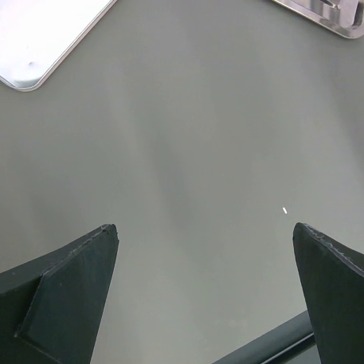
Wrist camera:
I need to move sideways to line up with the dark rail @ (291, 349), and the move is 10.3 cm to the right.
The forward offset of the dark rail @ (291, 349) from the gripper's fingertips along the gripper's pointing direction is 1.0 cm.
